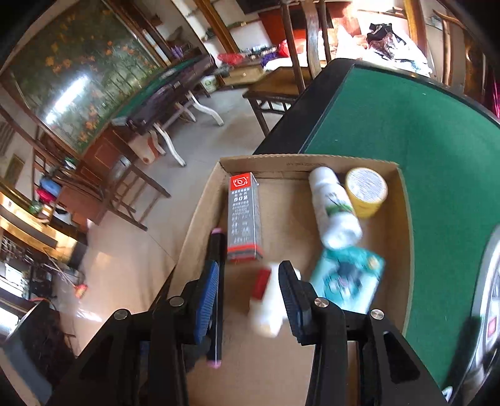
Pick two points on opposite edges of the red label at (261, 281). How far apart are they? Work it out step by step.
Physical span ≈ 2.5 cm
Opposite edges: (256, 299), (266, 268)
Span in the image = sqrt((266 - 256)^2 + (299 - 268)^2) = 33 px
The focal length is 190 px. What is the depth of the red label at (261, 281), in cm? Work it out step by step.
Depth = focal length * physical span / span in the image = 190 * 2.5 / 33 = 14.4 cm
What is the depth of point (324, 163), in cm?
17.2
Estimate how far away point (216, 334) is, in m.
0.156
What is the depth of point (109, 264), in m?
1.587
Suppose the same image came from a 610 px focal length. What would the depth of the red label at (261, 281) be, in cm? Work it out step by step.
Depth = focal length * physical span / span in the image = 610 * 2.5 / 33 = 46.2 cm
